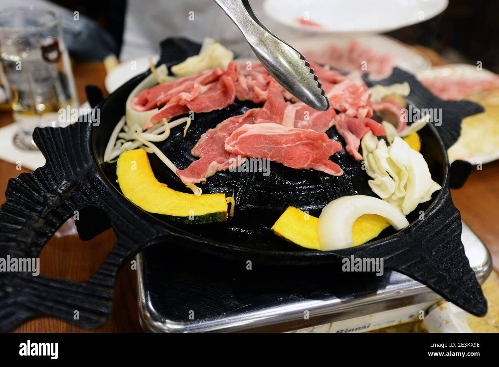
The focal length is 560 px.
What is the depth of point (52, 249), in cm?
51.1
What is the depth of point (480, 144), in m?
0.63
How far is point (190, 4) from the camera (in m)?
0.98
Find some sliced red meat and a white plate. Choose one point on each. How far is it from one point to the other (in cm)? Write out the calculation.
Sliced red meat: at (285, 146), depth ≈ 42.2 cm
White plate: at (370, 41), depth ≈ 95.9 cm
Offset across the image ≈ 28.0 cm
Depth offset = 95.9 − 42.2 = 53.7 cm
Straight-line distance = √(offset across the image² + depth offset²) = √(28.0² + 53.7²) = 60.6 cm
